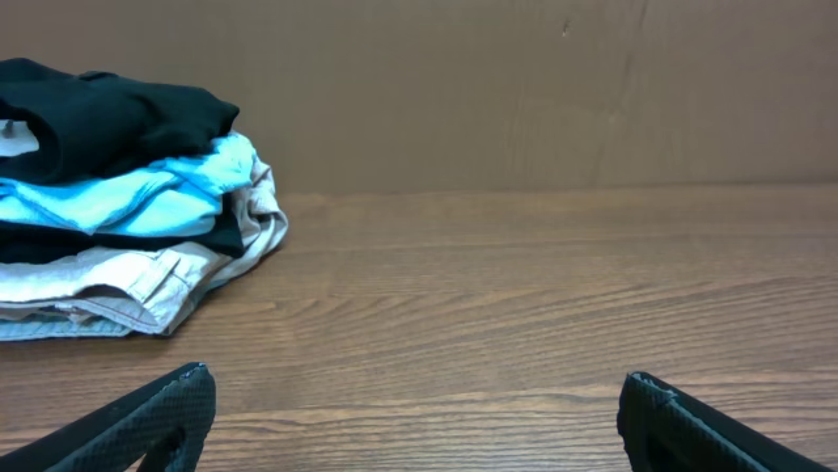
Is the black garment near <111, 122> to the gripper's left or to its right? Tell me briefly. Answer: left
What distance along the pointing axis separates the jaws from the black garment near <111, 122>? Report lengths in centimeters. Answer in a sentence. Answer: That'd be 24.3 centimeters.
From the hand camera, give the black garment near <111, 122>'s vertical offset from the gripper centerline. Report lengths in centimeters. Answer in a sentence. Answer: I'd say 1.1 centimeters up.
